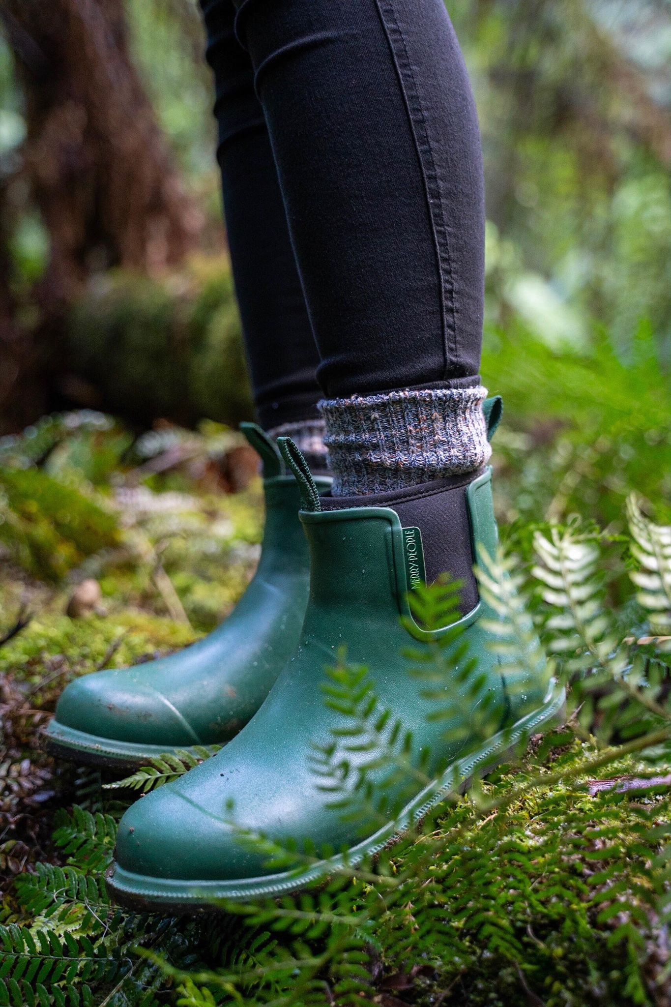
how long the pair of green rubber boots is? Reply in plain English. The overall length of the pair of green rubber boots works out to 33.4 cm.
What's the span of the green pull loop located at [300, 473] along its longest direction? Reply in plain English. The real-world length of the green pull loop located at [300, 473] comes to approximately 4.4 cm.
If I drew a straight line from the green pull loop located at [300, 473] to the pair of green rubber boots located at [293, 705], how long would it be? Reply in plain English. Going straight from the green pull loop located at [300, 473] to the pair of green rubber boots located at [293, 705] covers 12.7 cm.
